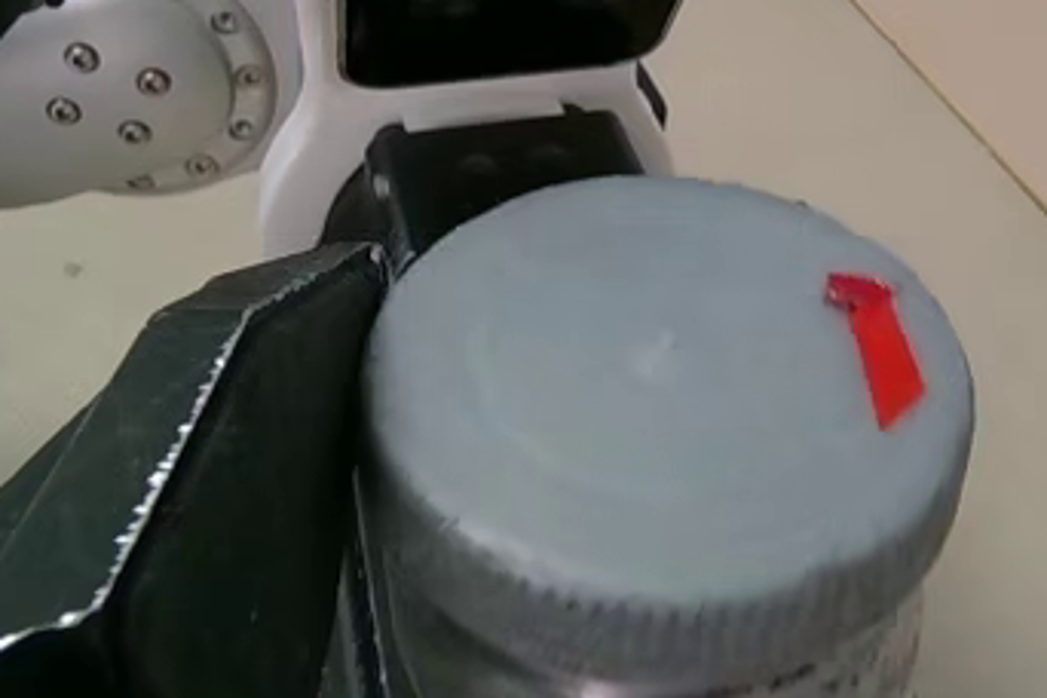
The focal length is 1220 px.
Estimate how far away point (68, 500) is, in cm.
6.1
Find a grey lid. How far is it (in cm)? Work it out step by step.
Pixel: (656, 390)
Edge pixels: (371, 428), (971, 428)
Size in the image = 971 - 371 = 600 px
Physical size ~ 4.3 cm
Depth = focal length * physical size / size in the image = 1220 * 4.3 / 600 = 8.7 cm
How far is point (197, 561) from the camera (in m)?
0.063
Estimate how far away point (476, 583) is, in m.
0.078
